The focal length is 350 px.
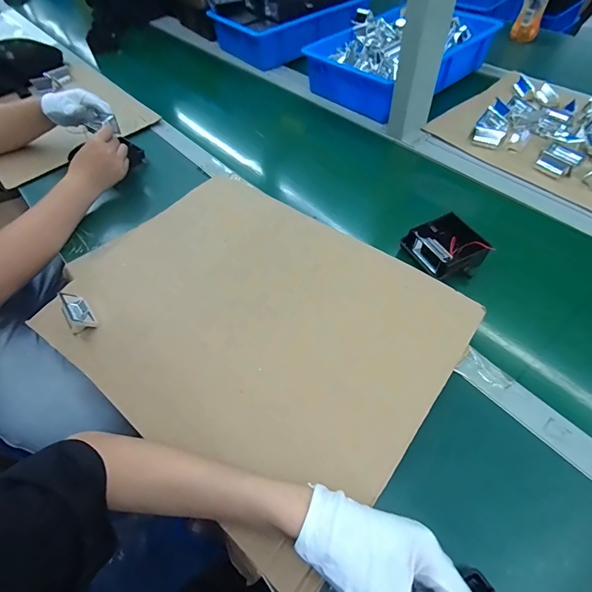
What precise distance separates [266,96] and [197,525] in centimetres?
145.3

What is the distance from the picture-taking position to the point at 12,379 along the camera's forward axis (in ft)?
2.09

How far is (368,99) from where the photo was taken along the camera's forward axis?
2.390ft

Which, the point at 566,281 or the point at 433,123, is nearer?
the point at 566,281

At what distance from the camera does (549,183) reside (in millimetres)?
617

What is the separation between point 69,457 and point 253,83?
132.5cm

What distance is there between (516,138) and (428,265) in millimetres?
364

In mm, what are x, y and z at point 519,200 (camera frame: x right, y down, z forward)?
(395, -170, 616)

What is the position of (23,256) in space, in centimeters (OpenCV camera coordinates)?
(-41.7, -6.0, 53.3)

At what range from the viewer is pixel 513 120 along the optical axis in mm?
700

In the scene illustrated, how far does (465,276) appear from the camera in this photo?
1.677ft

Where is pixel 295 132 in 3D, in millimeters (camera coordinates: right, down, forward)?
(-4, -702, 1498)

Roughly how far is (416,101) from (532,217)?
30.2 cm

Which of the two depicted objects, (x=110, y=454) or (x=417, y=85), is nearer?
(x=110, y=454)

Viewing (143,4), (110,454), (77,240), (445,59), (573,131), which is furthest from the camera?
(143,4)

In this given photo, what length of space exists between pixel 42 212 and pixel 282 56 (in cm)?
77.5

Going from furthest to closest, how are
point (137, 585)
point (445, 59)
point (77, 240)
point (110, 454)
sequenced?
point (137, 585) > point (445, 59) > point (77, 240) > point (110, 454)

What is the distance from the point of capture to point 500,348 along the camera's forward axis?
1.464 ft

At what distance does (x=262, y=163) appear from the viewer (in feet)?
5.30

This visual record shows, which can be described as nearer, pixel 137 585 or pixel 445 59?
pixel 445 59

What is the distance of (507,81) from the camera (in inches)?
31.58

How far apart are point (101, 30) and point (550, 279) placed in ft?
4.63

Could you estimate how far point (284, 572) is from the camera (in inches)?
12.70
